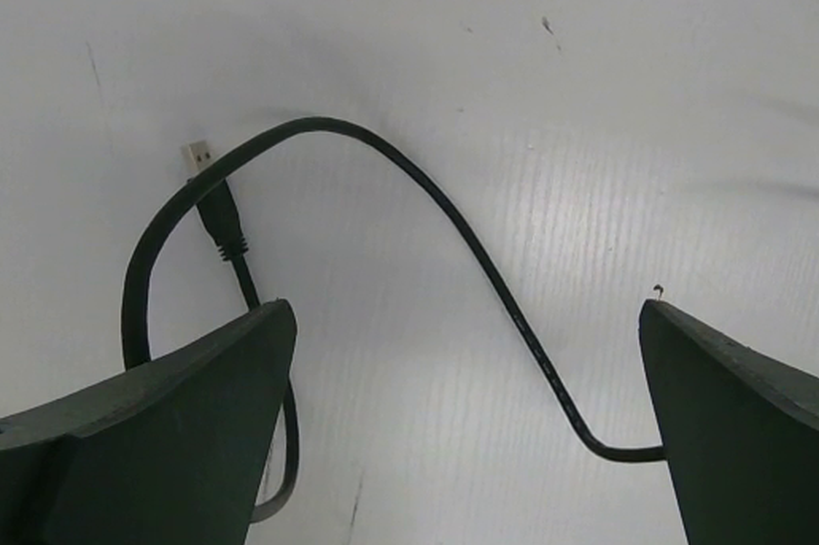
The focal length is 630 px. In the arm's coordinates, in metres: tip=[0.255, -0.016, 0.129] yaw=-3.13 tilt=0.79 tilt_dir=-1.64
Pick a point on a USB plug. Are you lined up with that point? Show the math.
USB plug: pixel (201, 151)
Where the gripper would land if it went straight down: (443, 256)
Gap right in the picture ≈ -0.098 m
Gap up in the picture ≈ 0.044 m
Picture right, in the arm's axes = (cos(yaw), sin(yaw)) = (cos(-3.13), sin(-3.13)) = (-1.000, -0.012)
Picture up, in the arm's axes = (-sin(yaw), cos(yaw)) = (0.012, -1.000)
Move = gap right × picture right + gap up × picture up = -0.098 × (-1.000, -0.012) + 0.044 × (0.012, -1.000) = (0.099, -0.043) m
Target = tip + move = (0.255, -0.016) + (0.099, -0.043) = (0.354, -0.059) m
Distance to move = √(0.099² + (-0.043)²) = 0.108 m
Lined up (within 0.02 m)? 0.108 ≥ 0.02, so no
